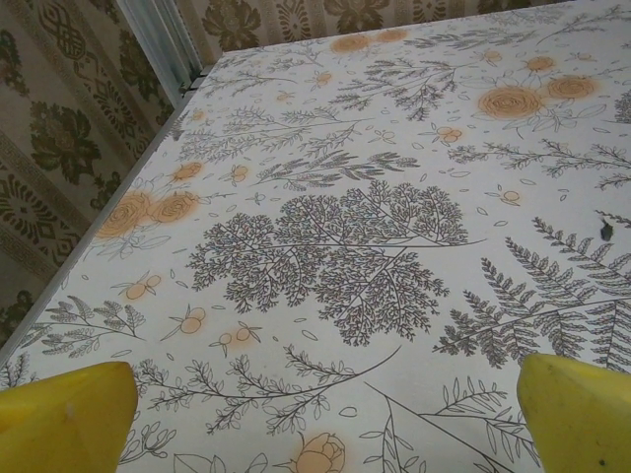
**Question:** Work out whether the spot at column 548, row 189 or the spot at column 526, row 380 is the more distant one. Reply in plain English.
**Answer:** The spot at column 548, row 189 is deeper.

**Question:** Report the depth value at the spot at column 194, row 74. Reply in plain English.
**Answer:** The camera is 46.7 centimetres from the spot at column 194, row 74.

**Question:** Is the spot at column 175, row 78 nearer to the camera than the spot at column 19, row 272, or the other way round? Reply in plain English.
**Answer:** The closer one is the spot at column 19, row 272.

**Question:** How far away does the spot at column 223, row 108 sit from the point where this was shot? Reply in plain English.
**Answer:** Close to 34.3 centimetres.

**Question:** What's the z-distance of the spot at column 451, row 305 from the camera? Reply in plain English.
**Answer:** 17.2 centimetres.

